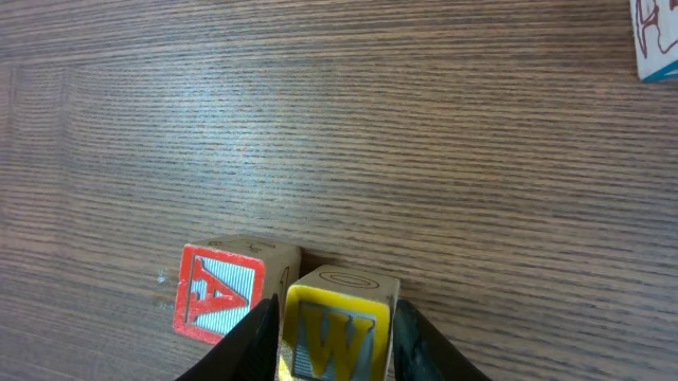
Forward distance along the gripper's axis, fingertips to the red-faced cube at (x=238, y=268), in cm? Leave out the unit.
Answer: 1.2
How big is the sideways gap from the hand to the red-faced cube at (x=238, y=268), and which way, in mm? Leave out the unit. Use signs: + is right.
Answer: -29
